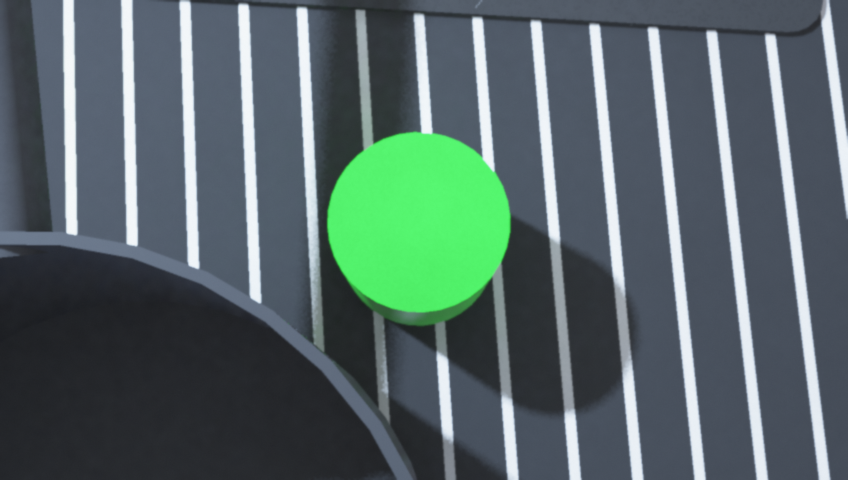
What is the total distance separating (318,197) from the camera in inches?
13.74

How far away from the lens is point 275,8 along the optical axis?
1.179 feet

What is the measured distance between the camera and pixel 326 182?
1.148 ft

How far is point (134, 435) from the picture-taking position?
33.3cm

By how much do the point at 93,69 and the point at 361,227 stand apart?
0.131 metres

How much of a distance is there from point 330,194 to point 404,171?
0.063 m

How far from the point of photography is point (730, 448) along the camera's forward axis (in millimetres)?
337

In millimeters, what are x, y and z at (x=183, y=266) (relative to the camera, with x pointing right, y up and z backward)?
(-54, -6, -229)

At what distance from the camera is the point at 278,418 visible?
33.4 cm

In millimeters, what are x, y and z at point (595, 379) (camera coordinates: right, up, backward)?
(58, -47, -340)

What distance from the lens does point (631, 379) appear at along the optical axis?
13.40 inches

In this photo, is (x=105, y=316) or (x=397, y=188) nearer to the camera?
(x=397, y=188)

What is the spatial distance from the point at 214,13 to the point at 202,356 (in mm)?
121

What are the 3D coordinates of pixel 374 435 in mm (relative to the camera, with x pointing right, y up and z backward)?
(-11, -43, -224)

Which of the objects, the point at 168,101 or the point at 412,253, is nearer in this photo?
the point at 412,253

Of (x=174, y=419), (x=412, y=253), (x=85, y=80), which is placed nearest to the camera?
(x=412, y=253)

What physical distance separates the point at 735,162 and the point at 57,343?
23.9cm

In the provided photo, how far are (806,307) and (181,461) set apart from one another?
0.216 meters

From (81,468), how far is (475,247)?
0.152 meters

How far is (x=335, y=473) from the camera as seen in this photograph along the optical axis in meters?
0.331

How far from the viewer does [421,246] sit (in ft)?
0.948

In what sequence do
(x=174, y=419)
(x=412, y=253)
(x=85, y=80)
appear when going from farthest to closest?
(x=85, y=80) > (x=174, y=419) > (x=412, y=253)
